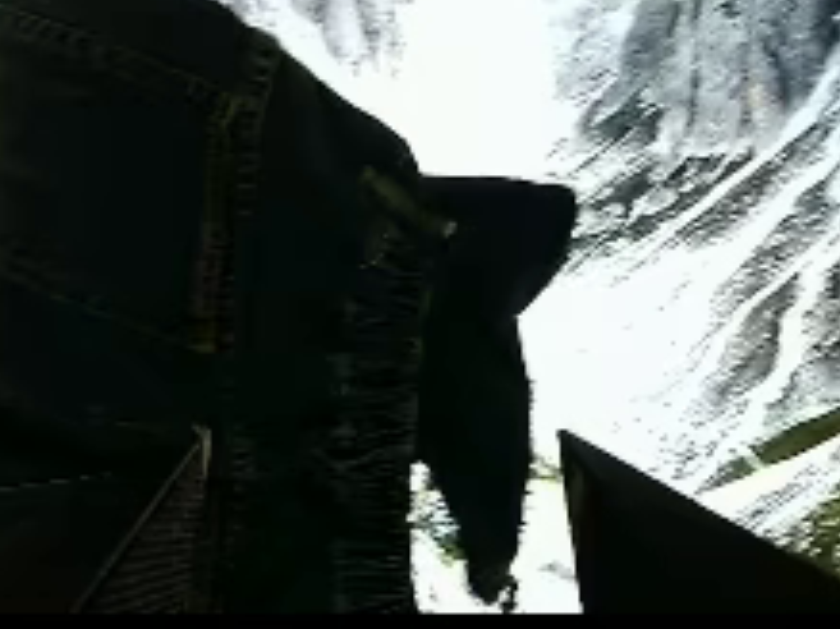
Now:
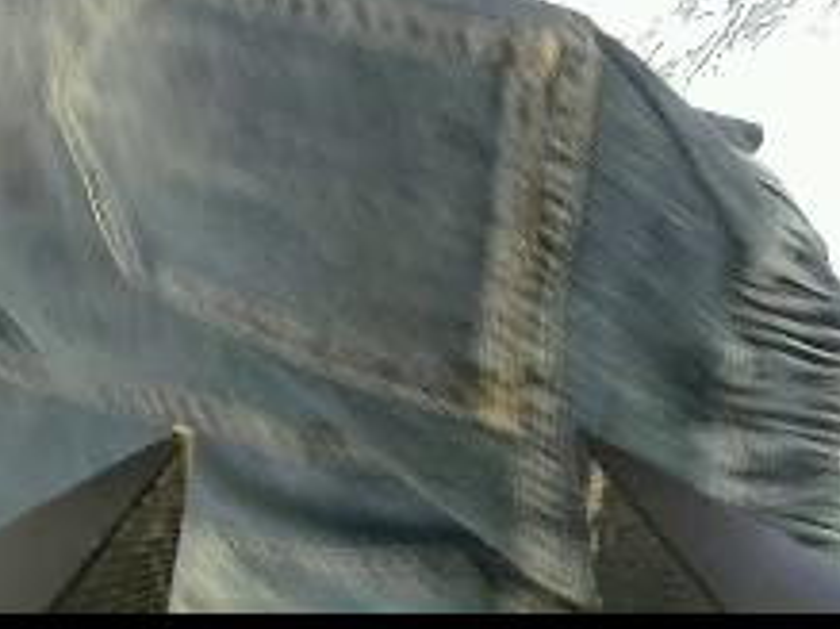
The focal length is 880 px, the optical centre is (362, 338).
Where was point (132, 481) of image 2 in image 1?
on the gripper
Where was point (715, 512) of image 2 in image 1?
on the gripper
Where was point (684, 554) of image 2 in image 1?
on the gripper
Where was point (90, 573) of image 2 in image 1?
on the gripper
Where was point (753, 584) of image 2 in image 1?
on the gripper
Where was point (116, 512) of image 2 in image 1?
on the gripper
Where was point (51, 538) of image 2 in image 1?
on the gripper
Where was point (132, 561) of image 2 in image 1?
on the gripper
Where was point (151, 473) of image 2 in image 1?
on the gripper
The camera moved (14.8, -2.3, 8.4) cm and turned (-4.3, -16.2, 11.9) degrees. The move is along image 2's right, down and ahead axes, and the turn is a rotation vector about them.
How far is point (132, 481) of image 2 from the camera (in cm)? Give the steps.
Match in image 1: it moves with the camera, so can't triangulate
Estimated depth ~ 14.1 cm
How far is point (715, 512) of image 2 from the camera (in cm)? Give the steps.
Match in image 1: it moves with the camera, so can't triangulate
Estimated depth ~ 12.5 cm
